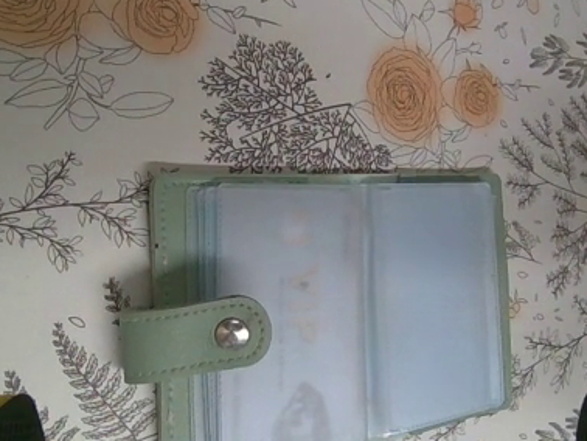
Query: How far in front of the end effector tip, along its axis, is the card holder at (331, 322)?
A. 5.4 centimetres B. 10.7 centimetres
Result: B. 10.7 centimetres
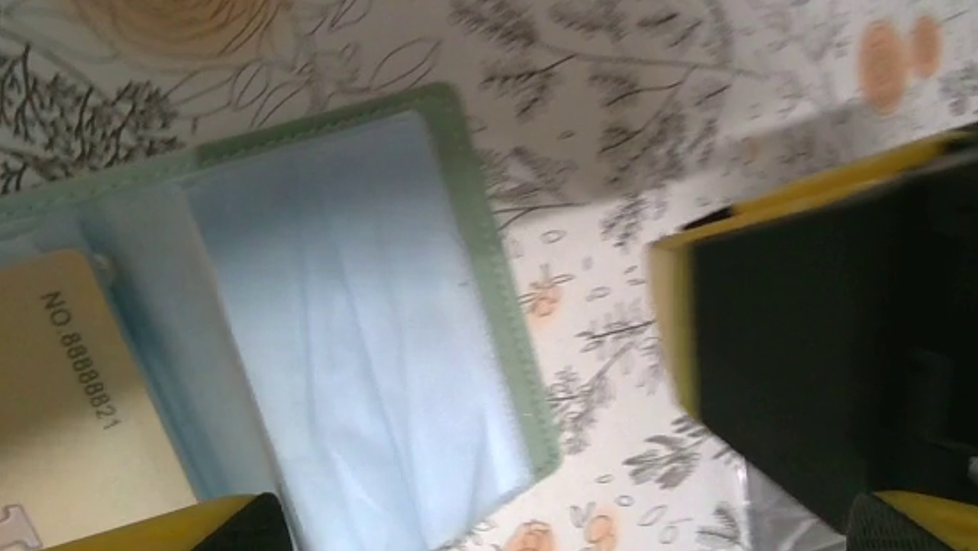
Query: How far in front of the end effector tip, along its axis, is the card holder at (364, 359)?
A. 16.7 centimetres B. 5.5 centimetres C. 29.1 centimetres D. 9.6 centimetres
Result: B. 5.5 centimetres
